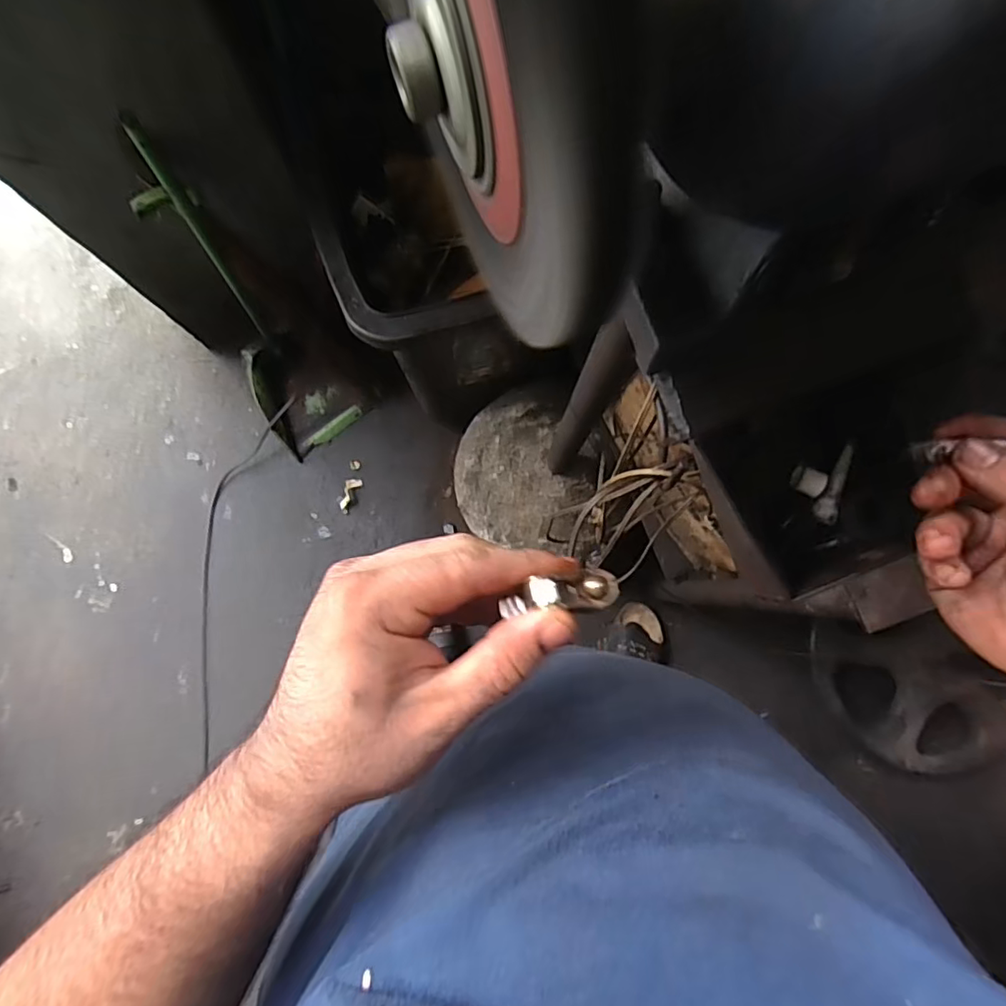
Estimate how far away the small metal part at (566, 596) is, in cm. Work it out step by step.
Edges: (498, 603), (619, 592)
Physical span ≈ 4.6 cm
Span in the image = √((619 - 498)² + (603 - 592)²) = 121 px
Focal length ≈ 570 px
Depth = focal length · physical span / span in the image = 570 · 4.6 / 121 = 21.7 cm
